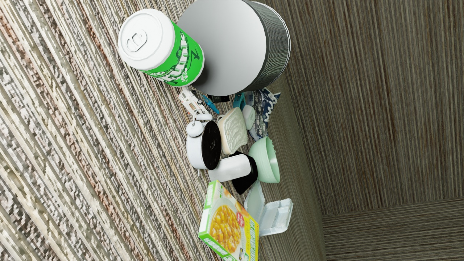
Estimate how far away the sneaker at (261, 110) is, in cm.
112.7
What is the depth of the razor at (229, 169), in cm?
74.6
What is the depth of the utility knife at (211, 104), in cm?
72.4
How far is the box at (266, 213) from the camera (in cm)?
96.8
